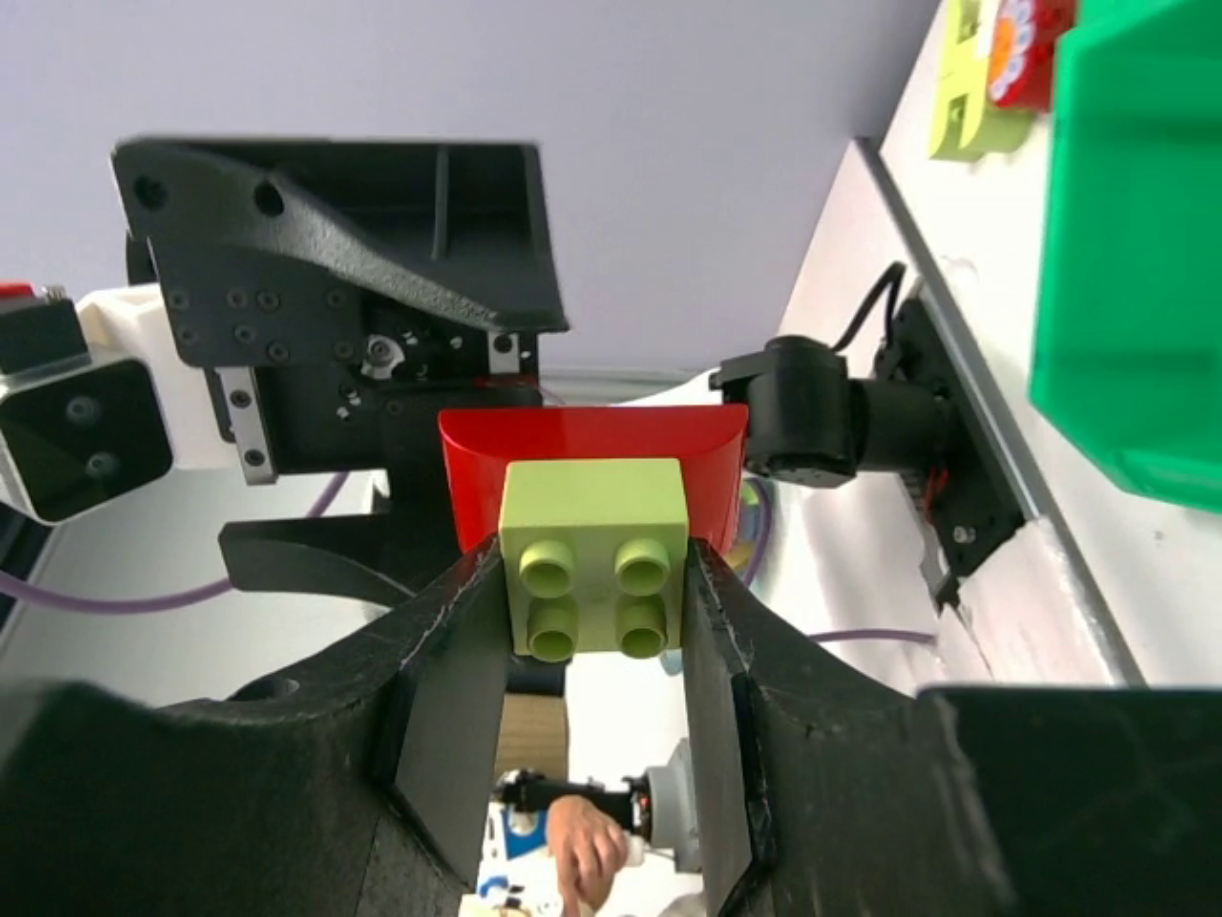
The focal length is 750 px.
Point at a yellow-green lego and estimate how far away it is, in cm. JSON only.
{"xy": [592, 526], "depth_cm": 12.5}
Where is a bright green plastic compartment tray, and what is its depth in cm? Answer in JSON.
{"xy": [1127, 367], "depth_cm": 29.8}
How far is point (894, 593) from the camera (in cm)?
57.9
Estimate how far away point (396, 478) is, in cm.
23.4
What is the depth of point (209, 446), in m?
0.230
